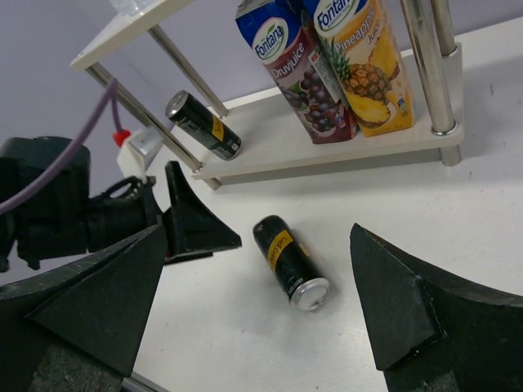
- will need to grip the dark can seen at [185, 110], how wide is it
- 0.053m
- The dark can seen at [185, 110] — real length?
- 0.153m
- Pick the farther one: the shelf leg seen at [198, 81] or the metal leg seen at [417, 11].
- the shelf leg
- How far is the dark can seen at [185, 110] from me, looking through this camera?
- 0.528m
